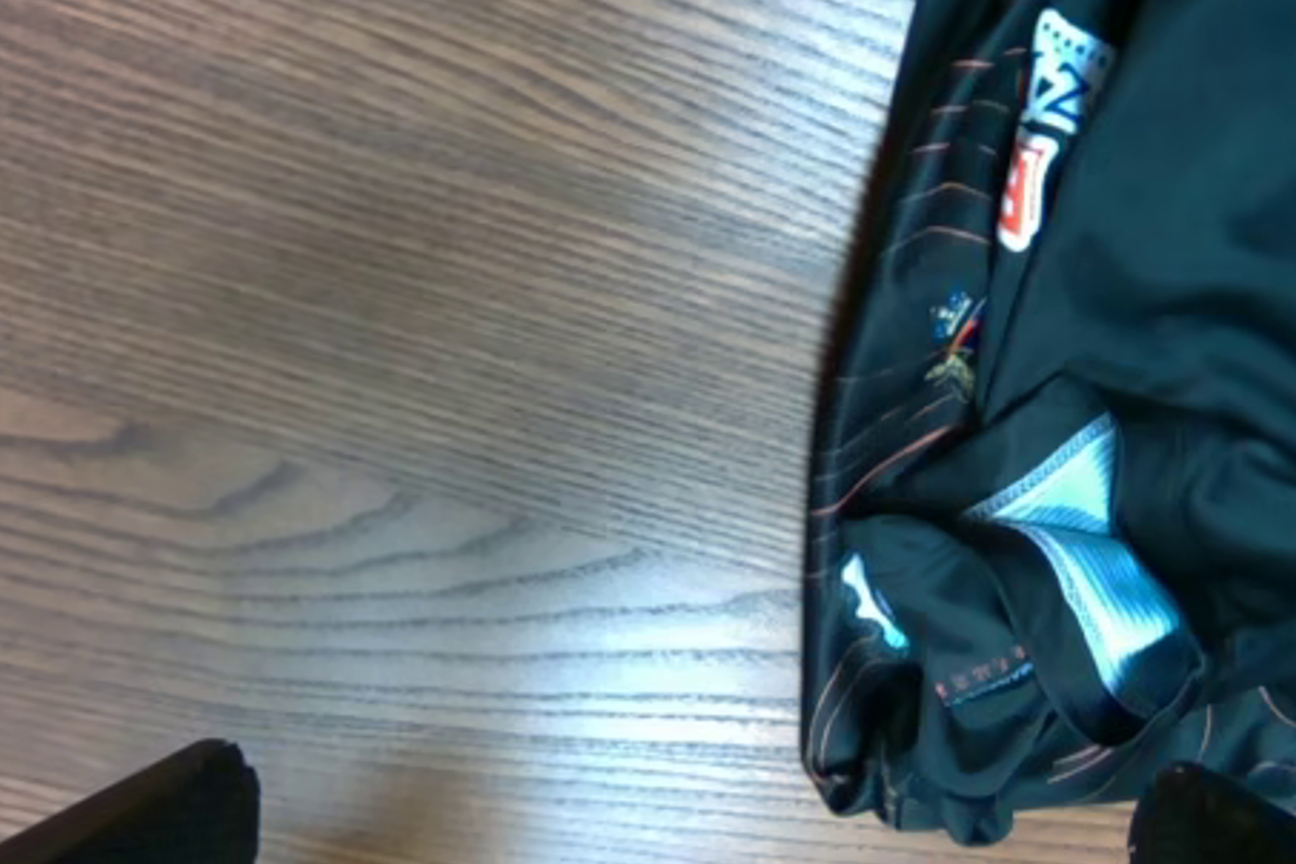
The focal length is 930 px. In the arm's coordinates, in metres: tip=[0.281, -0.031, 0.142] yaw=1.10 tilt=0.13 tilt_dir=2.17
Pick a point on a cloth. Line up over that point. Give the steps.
Cloth: pixel (1208, 522)
Spot straight below the gripper: (662, 398)
Error right in the image ≈ 0.143 m
Error up in the image ≈ -0.030 m
Image right, in the arm's axes = (cos(yaw), sin(yaw)) = (cos(1.10), sin(1.10)) = (0.454, 0.891)
Image up, in the arm's axes = (-sin(yaw), cos(yaw)) = (-0.891, 0.454)
Move = error right × image right + error up × image up = 0.143 × (0.454, 0.891) + (-0.030) × (-0.891, 0.454) = (0.092, 0.114) m
Goal = tip + move = (0.281, -0.031) + (0.092, 0.114) = (0.373, 0.083) m
Length of the move = √(0.092² + 0.114²) = 0.146 m
Lined up to begin with (within 0.02 m)? 0.146 ≥ 0.02, so no
